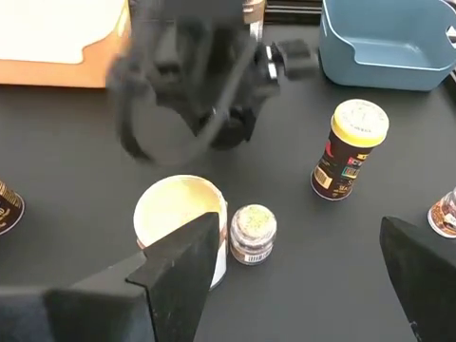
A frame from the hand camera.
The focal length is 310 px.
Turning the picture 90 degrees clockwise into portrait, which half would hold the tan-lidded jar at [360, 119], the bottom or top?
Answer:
Bottom
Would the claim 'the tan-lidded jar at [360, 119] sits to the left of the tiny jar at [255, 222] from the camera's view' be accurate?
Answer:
No
